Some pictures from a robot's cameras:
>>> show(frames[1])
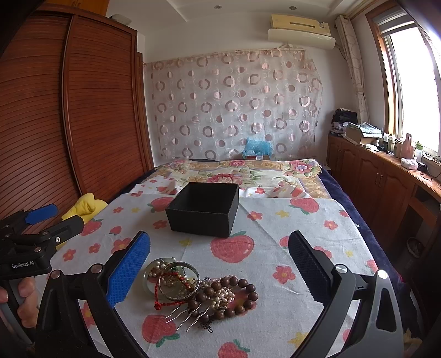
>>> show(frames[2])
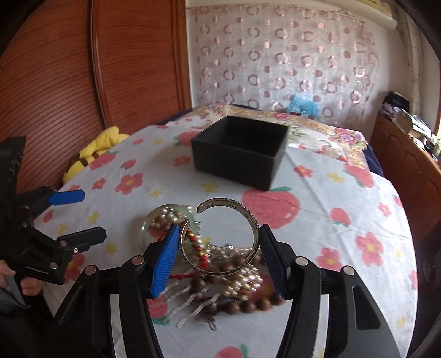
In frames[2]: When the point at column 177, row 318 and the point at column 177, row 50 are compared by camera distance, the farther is the point at column 177, row 50.
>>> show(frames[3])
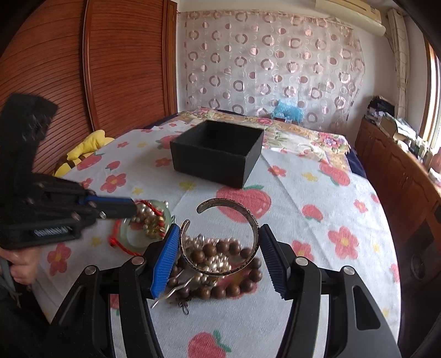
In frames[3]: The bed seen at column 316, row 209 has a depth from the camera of 22.7 cm.
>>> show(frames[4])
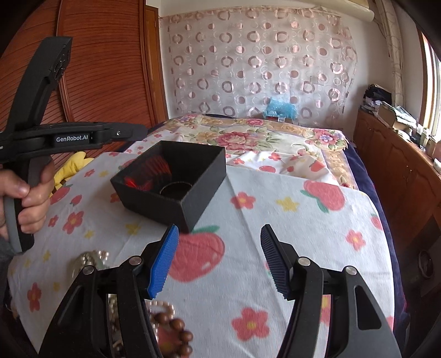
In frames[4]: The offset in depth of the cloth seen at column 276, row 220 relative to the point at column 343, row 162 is -60.0 cm.
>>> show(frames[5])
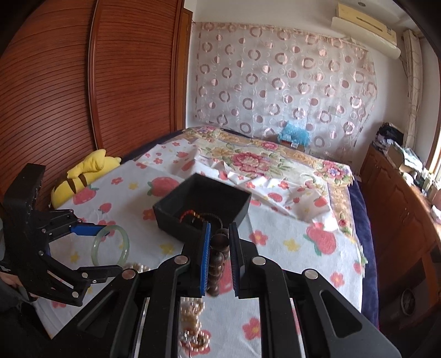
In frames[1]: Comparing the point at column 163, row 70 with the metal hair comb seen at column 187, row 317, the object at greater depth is the point at column 163, row 70.
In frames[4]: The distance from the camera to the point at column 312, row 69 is 132.6 cm.
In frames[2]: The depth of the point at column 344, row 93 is 132.7 cm.
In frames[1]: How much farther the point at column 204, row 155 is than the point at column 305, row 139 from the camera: 36.0 cm.
